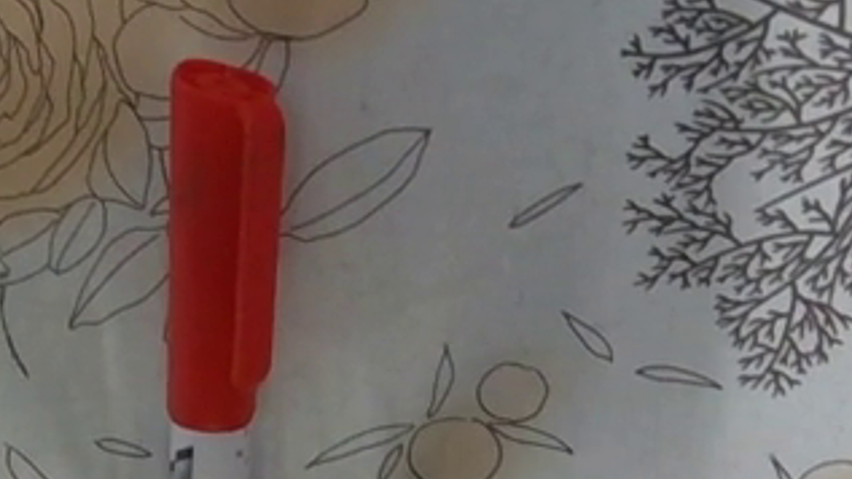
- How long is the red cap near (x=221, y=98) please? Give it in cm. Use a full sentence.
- Lengthwise, the red cap near (x=221, y=98) comes in at around 4 centimetres.
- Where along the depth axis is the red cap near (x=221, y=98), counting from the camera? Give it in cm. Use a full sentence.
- The red cap near (x=221, y=98) sits 13 centimetres from the camera.
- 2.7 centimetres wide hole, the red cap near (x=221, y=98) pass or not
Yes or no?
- yes
